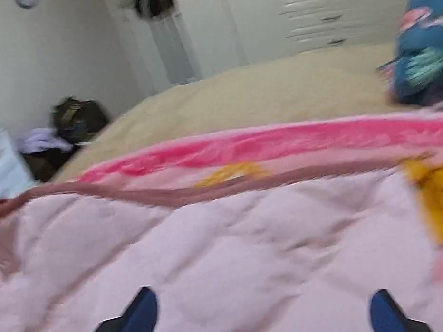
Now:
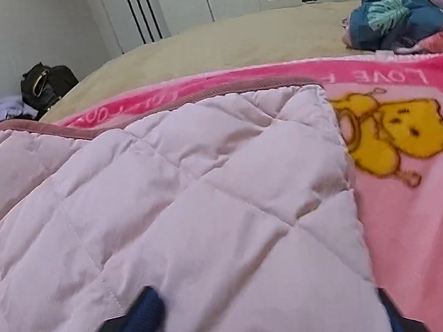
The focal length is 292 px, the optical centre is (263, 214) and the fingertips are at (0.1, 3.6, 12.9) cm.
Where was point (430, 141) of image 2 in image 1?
out of view
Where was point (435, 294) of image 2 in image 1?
out of view
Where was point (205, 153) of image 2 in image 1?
[314, 244]
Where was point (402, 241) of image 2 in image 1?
out of view
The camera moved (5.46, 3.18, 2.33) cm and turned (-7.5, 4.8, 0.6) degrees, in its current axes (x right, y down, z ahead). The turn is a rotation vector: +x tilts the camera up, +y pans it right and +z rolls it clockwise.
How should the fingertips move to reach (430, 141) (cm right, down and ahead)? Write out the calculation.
In image 1: out of view, so can't triangulate
Depth: about 27.7 cm
Right of the camera: about 18.3 cm
Down from the camera: about -8.0 cm
Offset = (right, down, depth) - fingertips = (18.3, -8.0, 27.7) - (0.1, 3.6, 12.9) = (18.2, -11.6, 14.8) cm
Between the fingers? no
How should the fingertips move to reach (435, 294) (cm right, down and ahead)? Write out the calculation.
In image 1: out of view, so can't triangulate
Depth: about 17.1 cm
Right of the camera: about 11.8 cm
Down from the camera: about 5.5 cm
Offset = (right, down, depth) - fingertips = (11.8, 5.5, 17.1) - (0.1, 3.6, 12.9) = (11.7, 1.9, 4.2) cm
Between the fingers? no
